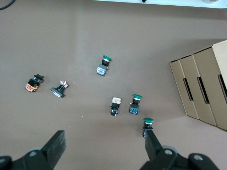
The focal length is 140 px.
**Operator here: in the gripper camera, should I jog up or down to aim at the cardboard boxes @ (203, 86)?
[a] down
[b] up**
[b]

**Estimate the distance between the camera and the cardboard boxes @ (203, 86).
[a] 3.5 inches
[b] 5.8 inches
[c] 16.5 inches
[d] 9.8 inches**
[c]

**From the wrist camera, does the cardboard boxes @ (203, 86) show up left or right of the gripper?
[a] right
[b] left**
[a]

